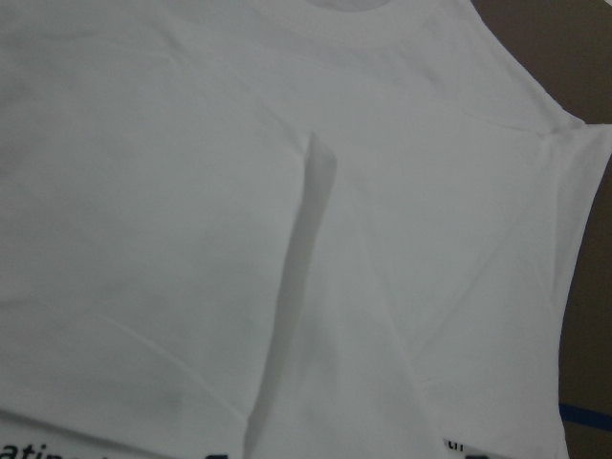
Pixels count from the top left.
### Check which of point (552, 24) and point (587, 393) is farther from the camera. Return JSON.
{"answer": "point (552, 24)"}

### I'm trying to figure out if point (558, 258) or point (338, 172) is closer to the camera. Which? Return JSON.
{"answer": "point (338, 172)"}

### Work out how far point (227, 296) is from the camera's viewpoint. Measure in inches. Round it. Return JSON.
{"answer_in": 8}

